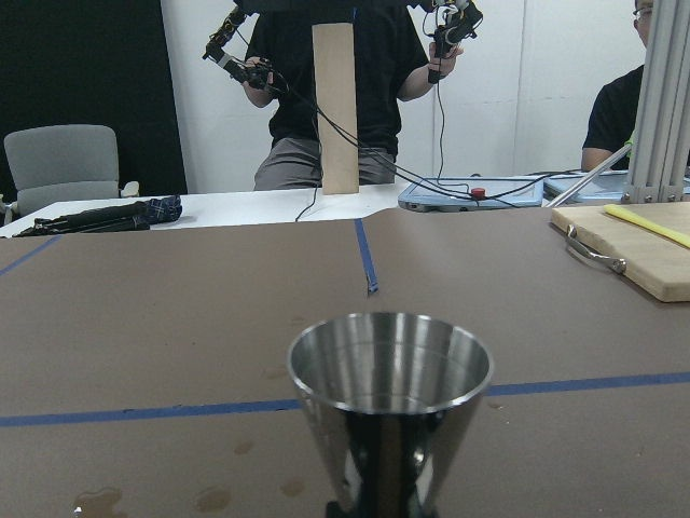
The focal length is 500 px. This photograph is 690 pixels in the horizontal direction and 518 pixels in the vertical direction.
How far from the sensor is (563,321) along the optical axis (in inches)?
15.37

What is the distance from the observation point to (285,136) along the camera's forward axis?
1.604 m

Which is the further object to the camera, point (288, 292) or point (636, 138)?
point (636, 138)

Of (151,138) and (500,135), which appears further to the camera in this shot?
(500,135)

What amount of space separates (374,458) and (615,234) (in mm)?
446

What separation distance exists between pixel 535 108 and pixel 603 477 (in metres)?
2.561

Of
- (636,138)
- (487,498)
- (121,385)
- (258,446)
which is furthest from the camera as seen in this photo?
(636,138)

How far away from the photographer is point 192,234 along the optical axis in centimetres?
65.8

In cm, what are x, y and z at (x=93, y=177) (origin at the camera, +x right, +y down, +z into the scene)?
(-112.3, -37.5, 222.9)

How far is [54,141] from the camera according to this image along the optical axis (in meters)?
2.145

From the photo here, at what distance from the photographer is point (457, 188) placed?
44.66 inches

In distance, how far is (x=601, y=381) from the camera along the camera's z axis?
12.40 inches

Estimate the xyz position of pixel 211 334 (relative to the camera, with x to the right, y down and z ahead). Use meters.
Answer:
(-0.106, 0.057, 0.399)

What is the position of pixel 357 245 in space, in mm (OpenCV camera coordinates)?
(14, -19, 584)

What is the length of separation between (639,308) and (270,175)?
120.4 cm

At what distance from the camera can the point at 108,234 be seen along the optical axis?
0.682 metres

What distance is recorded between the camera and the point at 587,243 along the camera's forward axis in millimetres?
532

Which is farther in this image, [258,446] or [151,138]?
[151,138]

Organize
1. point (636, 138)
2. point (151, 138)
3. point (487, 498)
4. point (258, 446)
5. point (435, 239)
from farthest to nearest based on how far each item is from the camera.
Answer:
point (151, 138)
point (636, 138)
point (435, 239)
point (258, 446)
point (487, 498)

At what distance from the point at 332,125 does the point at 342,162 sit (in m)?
0.095

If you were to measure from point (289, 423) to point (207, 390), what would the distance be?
68mm

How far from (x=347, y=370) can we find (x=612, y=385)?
0.648ft

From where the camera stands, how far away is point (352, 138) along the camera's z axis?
1.240 metres
